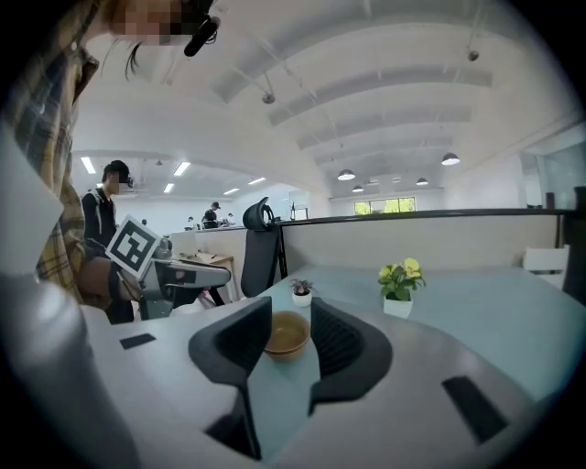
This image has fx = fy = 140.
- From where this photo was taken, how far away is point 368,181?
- Approximately 4879 mm.
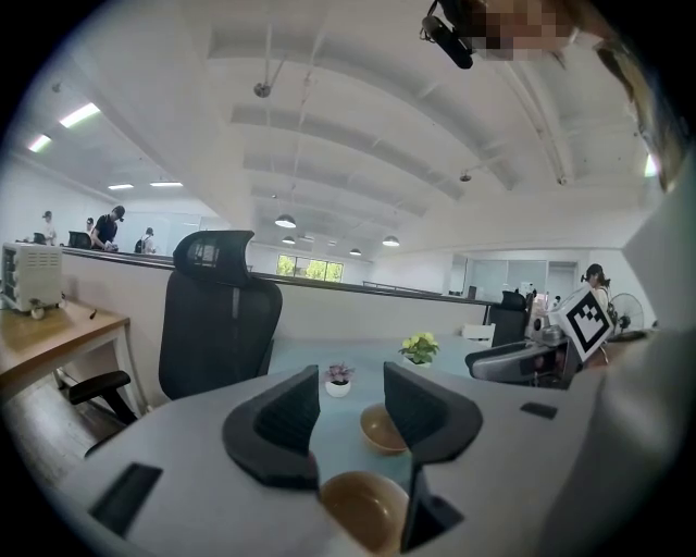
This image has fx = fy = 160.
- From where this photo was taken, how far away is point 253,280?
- Approximately 432 mm.
